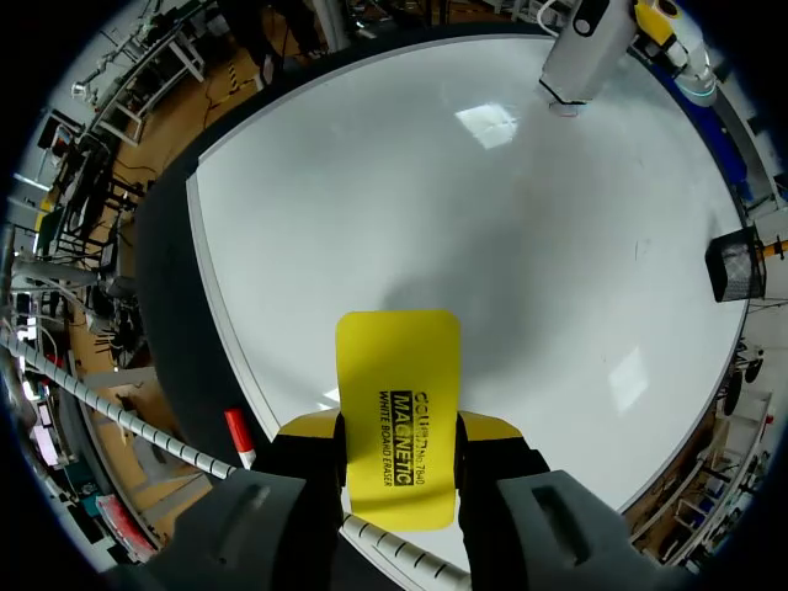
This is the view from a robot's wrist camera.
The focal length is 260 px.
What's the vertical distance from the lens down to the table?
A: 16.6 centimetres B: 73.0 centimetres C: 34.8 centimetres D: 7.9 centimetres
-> A
